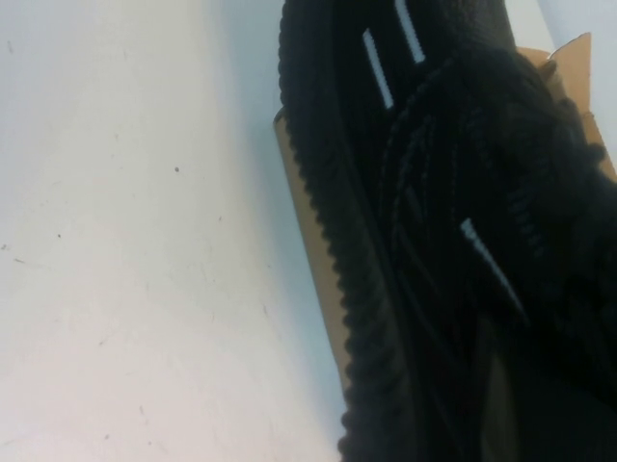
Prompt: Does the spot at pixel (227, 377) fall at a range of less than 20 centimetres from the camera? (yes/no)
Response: No

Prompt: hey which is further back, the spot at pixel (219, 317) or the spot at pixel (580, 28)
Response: The spot at pixel (580, 28)

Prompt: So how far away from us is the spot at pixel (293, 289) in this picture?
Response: 44.0 centimetres

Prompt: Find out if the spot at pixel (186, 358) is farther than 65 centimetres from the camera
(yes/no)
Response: No

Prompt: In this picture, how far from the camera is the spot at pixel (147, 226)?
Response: 39.8 centimetres

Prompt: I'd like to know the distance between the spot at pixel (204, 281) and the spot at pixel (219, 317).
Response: 2.7 centimetres

